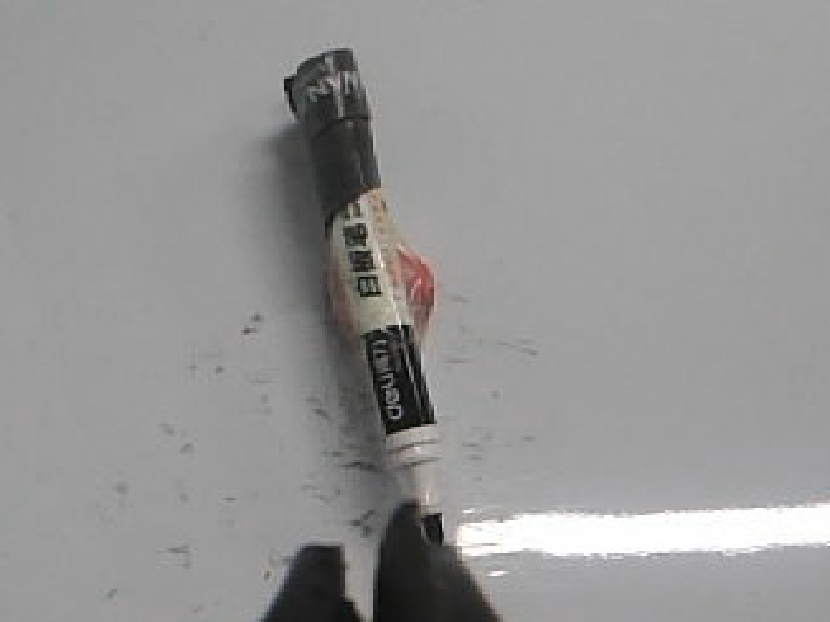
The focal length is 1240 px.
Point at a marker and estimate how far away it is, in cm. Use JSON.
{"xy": [384, 290], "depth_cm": 33.0}
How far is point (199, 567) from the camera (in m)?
0.340
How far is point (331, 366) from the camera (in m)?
0.351
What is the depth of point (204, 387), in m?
0.350
